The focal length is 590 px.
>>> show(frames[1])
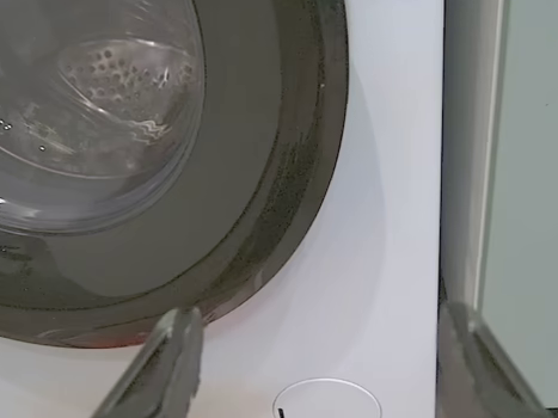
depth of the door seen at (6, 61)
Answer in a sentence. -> The estimated depth of the door seen at (6, 61) from the camera is 0.454 m.
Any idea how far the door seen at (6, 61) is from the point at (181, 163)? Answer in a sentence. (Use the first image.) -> The estimated distance from the point at (181, 163) to the door seen at (6, 61) is 0.153 m.
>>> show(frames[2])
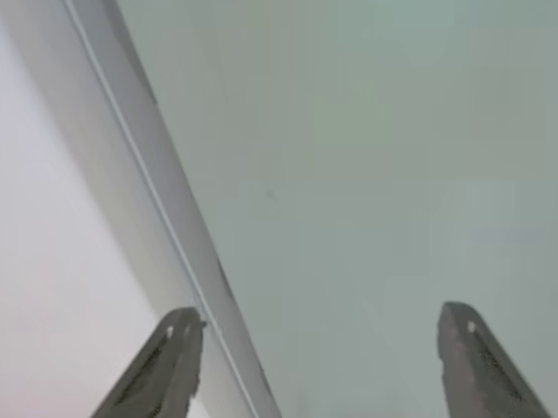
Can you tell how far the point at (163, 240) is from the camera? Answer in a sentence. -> The point at (163, 240) sits 0.286 m from the camera.
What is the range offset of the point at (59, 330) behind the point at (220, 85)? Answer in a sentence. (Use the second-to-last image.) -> From the viewpoint, the point at (59, 330) is farther than the point at (220, 85) by approximately 0.115 m.
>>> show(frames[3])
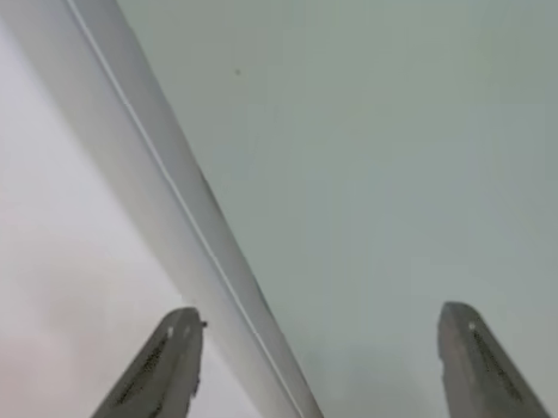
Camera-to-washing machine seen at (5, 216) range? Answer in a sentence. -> The depth of the washing machine seen at (5, 216) is 0.270 m.
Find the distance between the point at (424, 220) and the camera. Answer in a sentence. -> In this image, the depth of the point at (424, 220) is roughly 0.272 m.
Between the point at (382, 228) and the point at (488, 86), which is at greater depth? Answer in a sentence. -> For the point at (382, 228) versus the point at (488, 86), the deeper object is the point at (382, 228).
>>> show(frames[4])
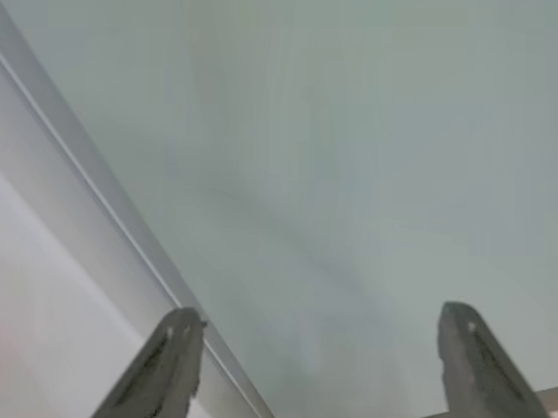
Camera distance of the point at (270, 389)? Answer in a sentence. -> The distance between the camera and the point at (270, 389) comes out to 0.373 m.
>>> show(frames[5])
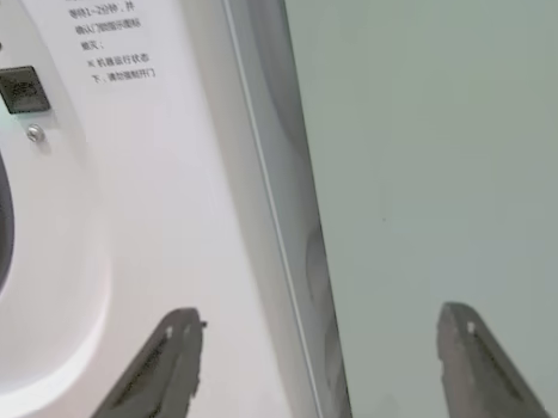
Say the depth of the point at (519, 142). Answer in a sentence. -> Measured from the camera, the point at (519, 142) is 0.248 m away.
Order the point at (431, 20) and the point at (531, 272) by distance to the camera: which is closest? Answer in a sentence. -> Between the point at (431, 20) and the point at (531, 272), the one more in the foreground is the point at (431, 20).
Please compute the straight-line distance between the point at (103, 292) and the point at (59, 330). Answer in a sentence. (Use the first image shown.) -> The real-world distance between the point at (103, 292) and the point at (59, 330) is approximately 0.060 m.
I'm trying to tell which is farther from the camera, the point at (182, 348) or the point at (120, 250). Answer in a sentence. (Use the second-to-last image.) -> Of the point at (182, 348) and the point at (120, 250), the one farther from the camera is the point at (120, 250).
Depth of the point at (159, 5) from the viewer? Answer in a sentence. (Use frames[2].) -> Looking through the camera, the point at (159, 5) is about 0.208 m away.
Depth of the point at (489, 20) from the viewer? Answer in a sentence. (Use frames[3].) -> Seen from the camera, the point at (489, 20) lies at a depth of 0.210 m.
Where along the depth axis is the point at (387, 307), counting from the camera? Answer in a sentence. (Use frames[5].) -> The point at (387, 307) lies at roughly 0.314 m from the camera.
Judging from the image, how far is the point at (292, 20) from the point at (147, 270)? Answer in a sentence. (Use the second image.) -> The vector from the point at (292, 20) to the point at (147, 270) has a length of 0.138 m.
